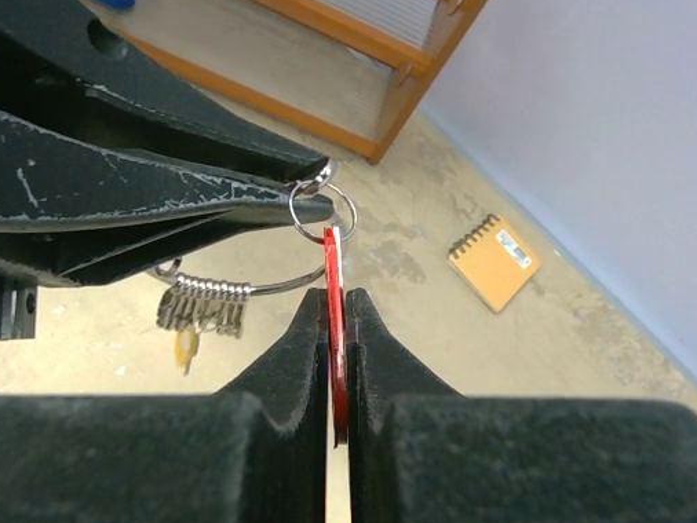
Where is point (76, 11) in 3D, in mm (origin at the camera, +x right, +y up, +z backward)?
(-54, 50, -104)

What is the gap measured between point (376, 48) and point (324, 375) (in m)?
0.469

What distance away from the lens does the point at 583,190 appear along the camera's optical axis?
0.653 meters

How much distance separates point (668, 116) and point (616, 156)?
70mm

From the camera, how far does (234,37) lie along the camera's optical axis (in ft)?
2.107

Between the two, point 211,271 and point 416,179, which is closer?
point 211,271

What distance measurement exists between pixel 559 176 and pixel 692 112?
0.161 metres

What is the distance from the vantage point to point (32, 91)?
0.331 ft

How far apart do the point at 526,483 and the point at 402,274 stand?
548mm

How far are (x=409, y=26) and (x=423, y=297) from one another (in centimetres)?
27.7

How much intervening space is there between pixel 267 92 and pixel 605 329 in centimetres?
48.8

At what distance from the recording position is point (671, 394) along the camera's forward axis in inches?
25.14

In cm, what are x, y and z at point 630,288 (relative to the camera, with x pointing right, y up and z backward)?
(35.3, -3.3, -68.0)

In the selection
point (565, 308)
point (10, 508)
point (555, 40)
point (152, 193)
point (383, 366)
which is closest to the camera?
point (10, 508)

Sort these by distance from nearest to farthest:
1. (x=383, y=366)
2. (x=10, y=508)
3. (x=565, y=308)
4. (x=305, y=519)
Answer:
(x=10, y=508) → (x=305, y=519) → (x=383, y=366) → (x=565, y=308)

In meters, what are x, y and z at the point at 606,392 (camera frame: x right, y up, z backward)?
(0.286, -0.145, -0.604)

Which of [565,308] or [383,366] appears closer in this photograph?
[383,366]

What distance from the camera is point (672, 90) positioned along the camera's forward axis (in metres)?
0.531

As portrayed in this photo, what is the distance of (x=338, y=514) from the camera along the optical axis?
0.291 feet

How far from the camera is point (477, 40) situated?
635 mm

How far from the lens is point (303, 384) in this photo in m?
0.082

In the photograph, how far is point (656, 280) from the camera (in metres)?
0.654
